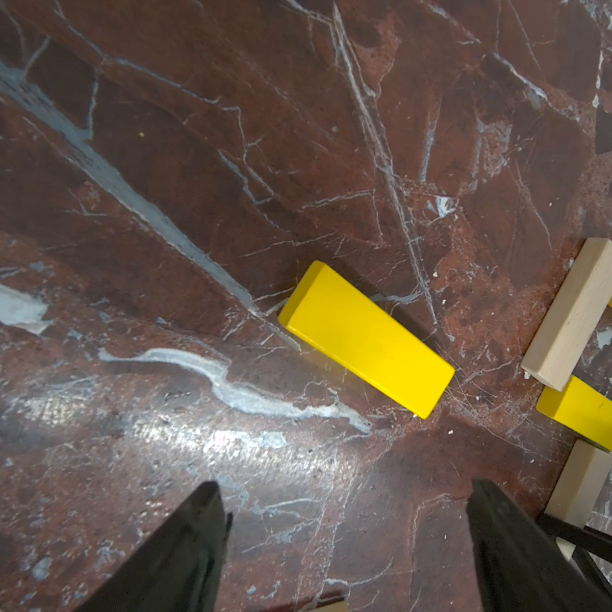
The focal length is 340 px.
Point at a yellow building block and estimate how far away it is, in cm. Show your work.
Pixel: (330, 315)
Endpoints: (349, 370), (387, 313)
Size in the image = √((387 - 349)² + (370 - 313)²) = 69 px
Actual size ≈ 2.9 cm
Distance from the camera = focal length · actual size / size in the image = 340 · 2.9 / 69 = 14.3 cm
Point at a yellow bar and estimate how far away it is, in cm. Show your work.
Pixel: (575, 406)
Endpoints: (575, 431), (597, 392)
Size in the image = √((597 - 575)² + (431 - 392)²) = 45 px
Actual size ≈ 2.9 cm
Distance from the camera = focal length · actual size / size in the image = 340 · 2.9 / 45 = 21.9 cm
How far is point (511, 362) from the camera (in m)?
0.217
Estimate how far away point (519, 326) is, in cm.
21.4
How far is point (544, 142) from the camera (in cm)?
19.3
